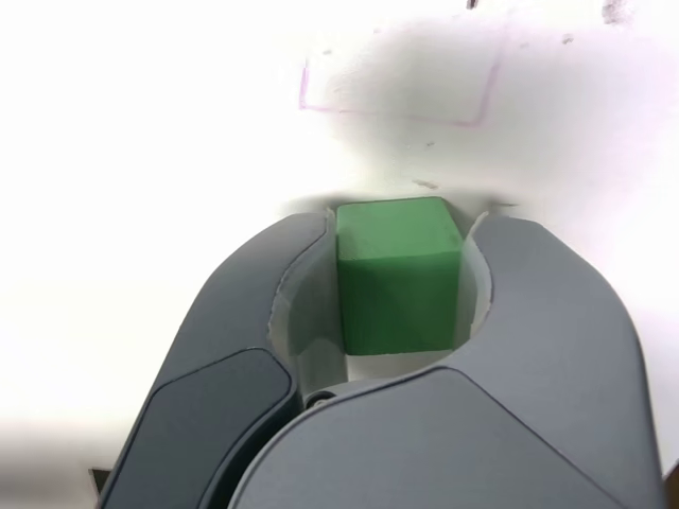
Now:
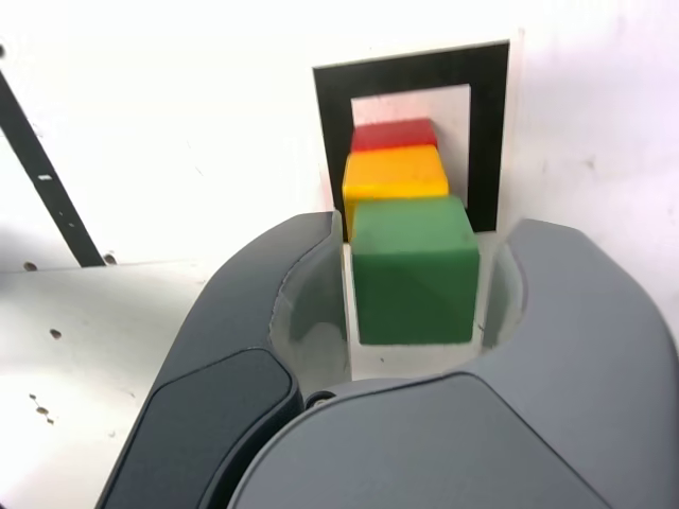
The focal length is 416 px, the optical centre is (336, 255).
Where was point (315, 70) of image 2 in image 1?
[94, 470]
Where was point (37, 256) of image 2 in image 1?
out of view
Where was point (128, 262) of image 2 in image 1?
out of view
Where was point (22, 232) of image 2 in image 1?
out of view
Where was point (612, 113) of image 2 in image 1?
out of view
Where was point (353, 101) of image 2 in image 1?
hidden
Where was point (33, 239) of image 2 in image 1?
out of view
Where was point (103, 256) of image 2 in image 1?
out of view
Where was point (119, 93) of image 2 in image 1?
out of view
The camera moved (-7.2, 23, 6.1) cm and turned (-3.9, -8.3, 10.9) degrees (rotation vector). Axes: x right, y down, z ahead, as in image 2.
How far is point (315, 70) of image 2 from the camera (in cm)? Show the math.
Match in image 1: (94, 470)
Lens distortion: small
Corrected for the turn = (94, 470) rotated by (3.9, 8.3, -10.9) degrees = (212, 456)
Parallax in y = 456 − 70 = 386 px
Pixels from centre = 456 − 255 = 201 px
Depth = (focal length × move down − pixels from centre × move ahead) / parallax = (416 × 23 − 201 × 6.1) / 386 = (9568 − 1226.1) / 386 = 8341.9 / 386 = 21.6 cm
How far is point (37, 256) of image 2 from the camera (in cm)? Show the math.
Match in image 1: out of view, so can't triangulate
Estimated depth ≈ 29.3 cm
